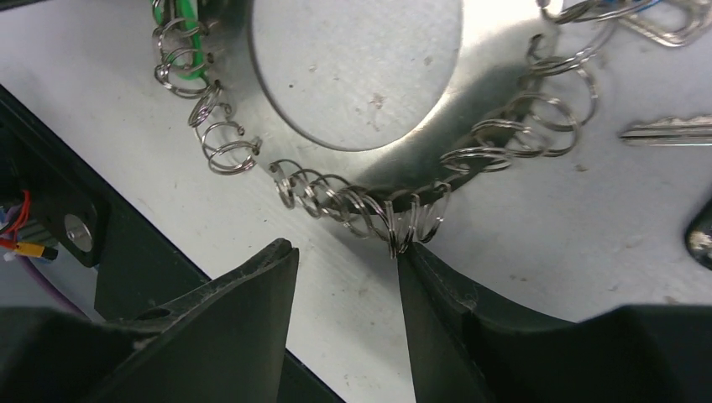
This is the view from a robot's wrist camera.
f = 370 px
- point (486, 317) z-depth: 6.6 centimetres
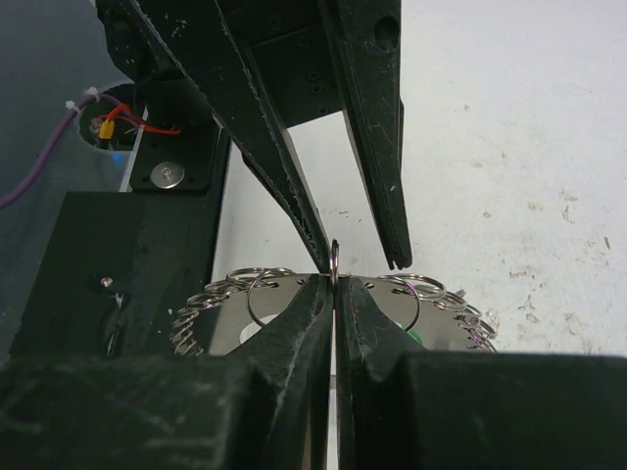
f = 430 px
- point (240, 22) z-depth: 13.2 centimetres
